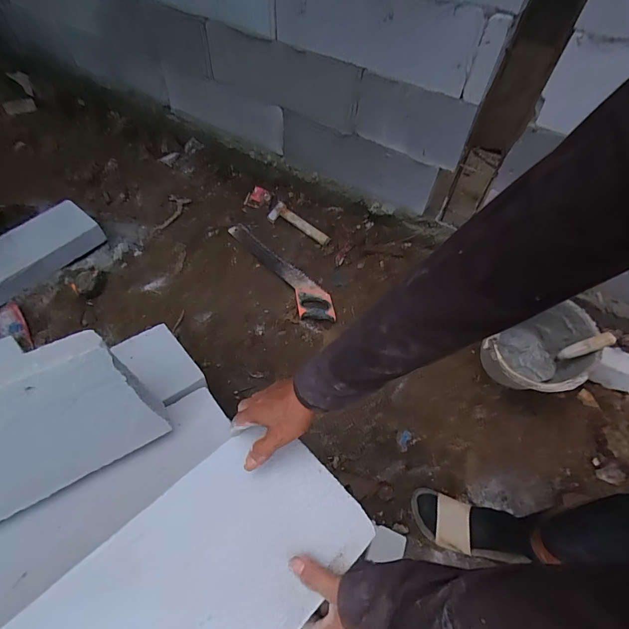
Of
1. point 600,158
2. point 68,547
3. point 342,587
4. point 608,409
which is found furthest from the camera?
point 608,409

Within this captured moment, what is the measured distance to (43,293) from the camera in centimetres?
118.4

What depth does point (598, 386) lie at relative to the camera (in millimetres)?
1105

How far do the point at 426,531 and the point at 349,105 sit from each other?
3.963 feet

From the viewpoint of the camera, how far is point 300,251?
1.329 m

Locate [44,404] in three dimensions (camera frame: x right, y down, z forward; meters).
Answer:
(-0.373, 0.125, 0.516)

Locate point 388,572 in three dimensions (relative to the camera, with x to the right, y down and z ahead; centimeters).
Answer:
(7.4, 25.6, 37.1)

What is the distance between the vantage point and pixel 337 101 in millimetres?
1190

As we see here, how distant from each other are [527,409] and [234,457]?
935 millimetres

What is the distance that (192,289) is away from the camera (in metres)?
1.219

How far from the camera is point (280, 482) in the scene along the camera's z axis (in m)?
0.451

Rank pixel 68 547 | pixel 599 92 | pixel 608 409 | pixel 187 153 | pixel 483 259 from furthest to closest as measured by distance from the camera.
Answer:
pixel 187 153 > pixel 608 409 > pixel 599 92 > pixel 68 547 > pixel 483 259

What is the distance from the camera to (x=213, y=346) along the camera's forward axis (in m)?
1.105

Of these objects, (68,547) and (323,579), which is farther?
(68,547)

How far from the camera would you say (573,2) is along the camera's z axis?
81.0 cm

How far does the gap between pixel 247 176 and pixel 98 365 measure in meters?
1.181

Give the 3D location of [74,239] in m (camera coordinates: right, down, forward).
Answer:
(-0.795, -0.247, 1.238)

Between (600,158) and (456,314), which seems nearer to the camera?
(600,158)

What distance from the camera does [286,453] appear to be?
46.6cm

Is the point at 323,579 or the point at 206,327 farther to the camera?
the point at 206,327

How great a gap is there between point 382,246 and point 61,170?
139.5 cm

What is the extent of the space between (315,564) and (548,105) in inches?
43.17

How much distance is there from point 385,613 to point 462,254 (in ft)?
1.096
